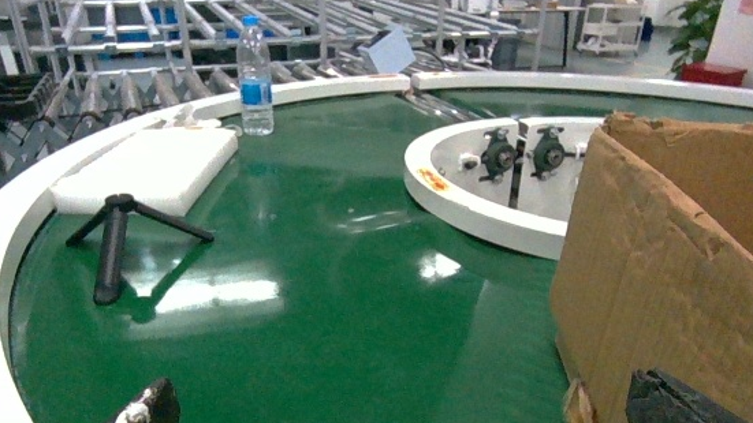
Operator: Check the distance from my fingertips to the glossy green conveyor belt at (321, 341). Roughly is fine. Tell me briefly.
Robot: roughly 40 centimetres
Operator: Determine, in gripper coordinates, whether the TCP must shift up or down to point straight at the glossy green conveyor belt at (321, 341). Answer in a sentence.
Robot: The gripper should go down.
